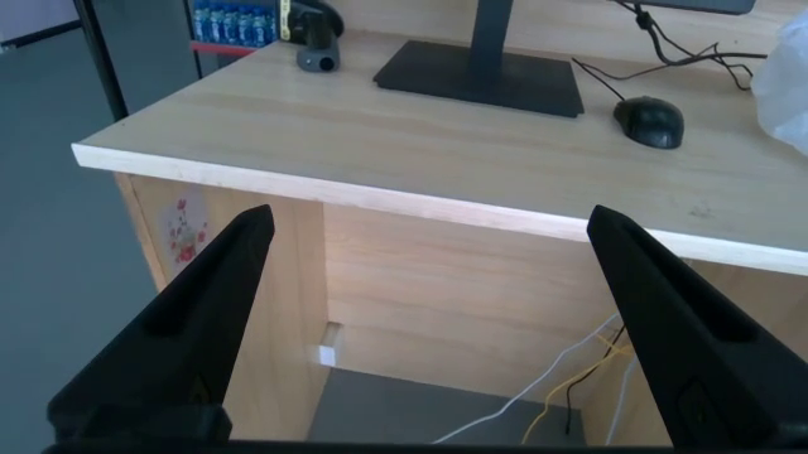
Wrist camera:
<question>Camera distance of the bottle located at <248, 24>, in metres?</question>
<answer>1.183 m.</answer>
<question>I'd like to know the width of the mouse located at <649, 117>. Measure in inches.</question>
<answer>2.5 in.</answer>
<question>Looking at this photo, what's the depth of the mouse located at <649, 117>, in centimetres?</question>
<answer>36.8 cm.</answer>
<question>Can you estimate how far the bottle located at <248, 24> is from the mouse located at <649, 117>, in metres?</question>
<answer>1.171 m.</answer>
